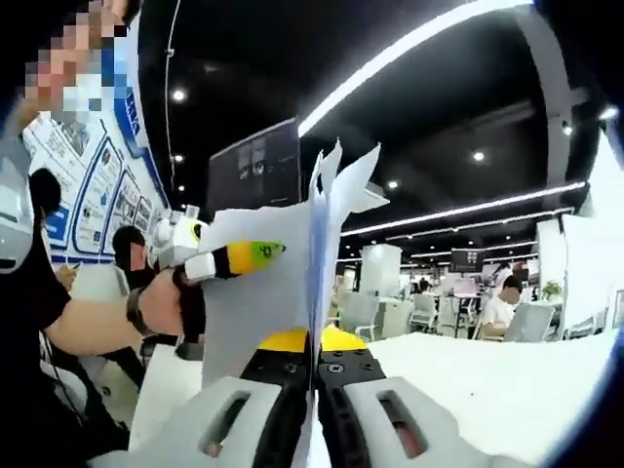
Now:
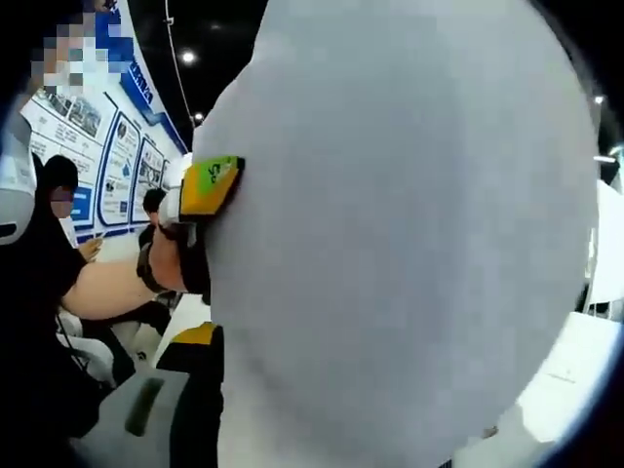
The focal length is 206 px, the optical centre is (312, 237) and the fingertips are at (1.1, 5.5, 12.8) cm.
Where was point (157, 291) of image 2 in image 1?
[145, 335]
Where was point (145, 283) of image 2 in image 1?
[136, 327]
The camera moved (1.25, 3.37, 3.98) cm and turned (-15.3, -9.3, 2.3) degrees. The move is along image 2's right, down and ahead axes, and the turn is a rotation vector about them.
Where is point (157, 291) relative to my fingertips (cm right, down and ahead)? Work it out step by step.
In image 1: (145, 335)
Lens distortion: too large to triangulate
Depth by eye ≈ 19.8 cm
Right of the camera ≈ -19.4 cm
Down from the camera ≈ 6.8 cm
Offset = (right, down, depth) - fingertips = (-19.4, 6.8, 19.8) - (1.1, 5.5, 12.8) = (-20.5, 1.3, 7.0) cm
Would closing now pinch that exact spot? no
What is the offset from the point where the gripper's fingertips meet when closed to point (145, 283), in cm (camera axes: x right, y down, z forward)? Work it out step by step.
In image 1: (136, 327)
Lens distortion: too large to triangulate
Depth by eye ≈ 18.7 cm
Right of the camera ≈ -20.5 cm
Down from the camera ≈ 5.7 cm
Offset = (right, down, depth) - fingertips = (-20.5, 5.7, 18.7) - (1.1, 5.5, 12.8) = (-21.6, 0.2, 5.9) cm
Would closing now pinch that exact spot? no
